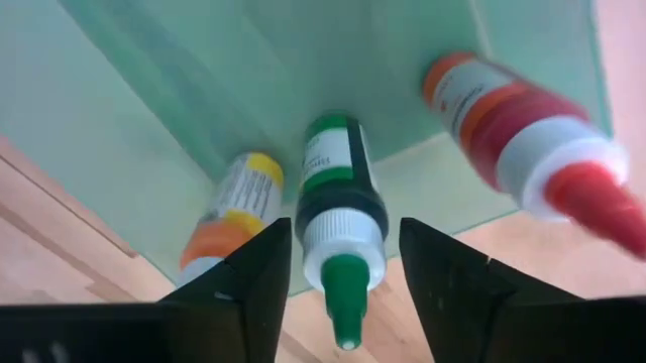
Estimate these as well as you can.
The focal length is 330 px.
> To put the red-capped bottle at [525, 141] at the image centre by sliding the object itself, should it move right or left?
left
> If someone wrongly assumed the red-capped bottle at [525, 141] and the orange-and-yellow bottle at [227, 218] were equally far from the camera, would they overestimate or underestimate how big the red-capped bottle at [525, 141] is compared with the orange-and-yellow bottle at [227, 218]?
overestimate
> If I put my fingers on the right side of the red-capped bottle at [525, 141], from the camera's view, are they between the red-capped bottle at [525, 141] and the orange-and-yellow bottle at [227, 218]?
no
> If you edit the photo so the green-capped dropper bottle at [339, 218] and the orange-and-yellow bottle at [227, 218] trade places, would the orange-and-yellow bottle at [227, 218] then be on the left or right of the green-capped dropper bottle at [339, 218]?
right
